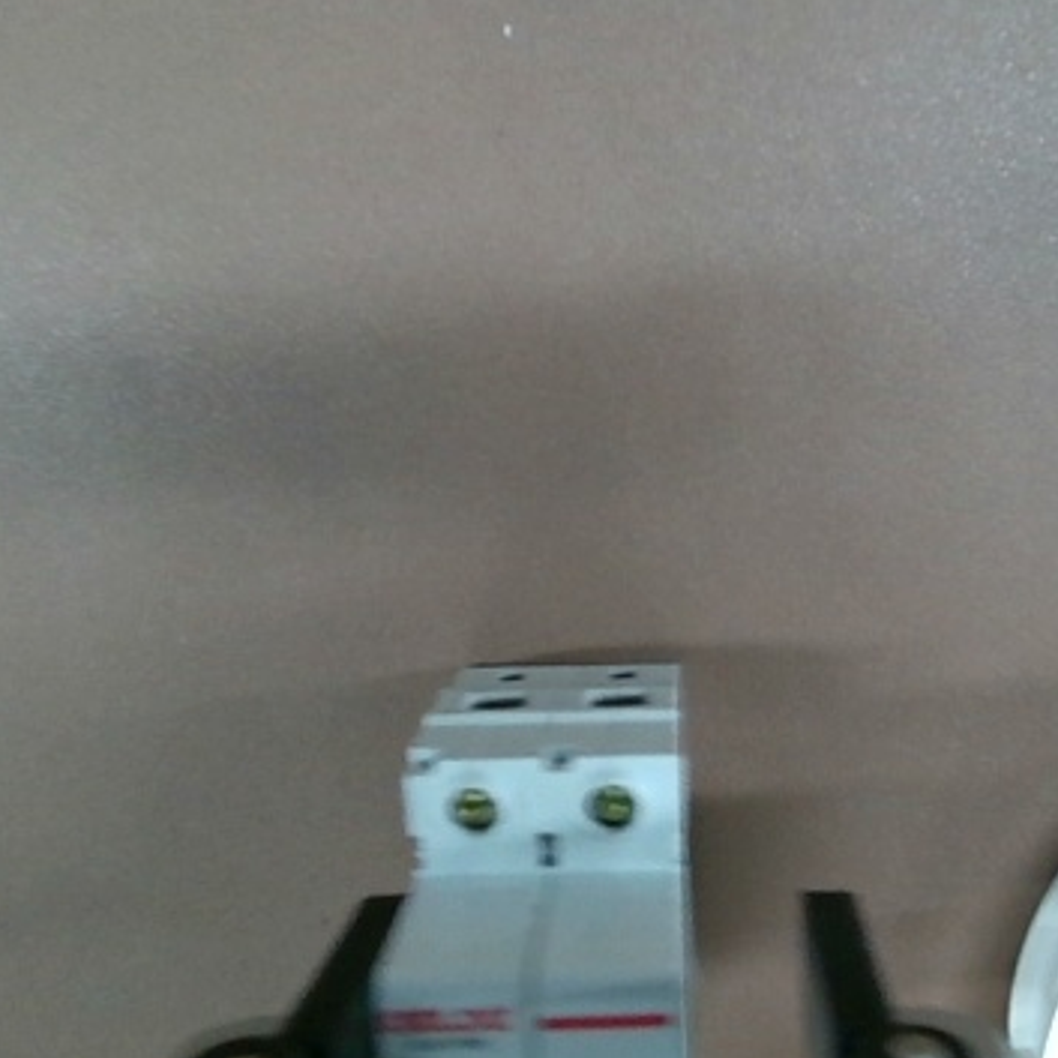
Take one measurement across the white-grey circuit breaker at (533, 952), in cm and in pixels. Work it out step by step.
True size ≈ 3.7 cm
Edges: (384, 954), (690, 951)
Apparent size = √((690 − 384)² + (954 − 951)²) = 306 px
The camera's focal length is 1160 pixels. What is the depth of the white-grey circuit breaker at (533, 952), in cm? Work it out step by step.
Depth = focal length × true size ÷ apparent size = 1160 × 3.7 ÷ 306 = 14.0 cm
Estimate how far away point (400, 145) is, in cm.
17.3
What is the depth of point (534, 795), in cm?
15.1
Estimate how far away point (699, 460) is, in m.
0.182
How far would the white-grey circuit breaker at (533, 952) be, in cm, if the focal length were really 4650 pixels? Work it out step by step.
Depth = focal length × true size ÷ apparent size = 4650 × 3.7 ÷ 306 = 56.2 cm
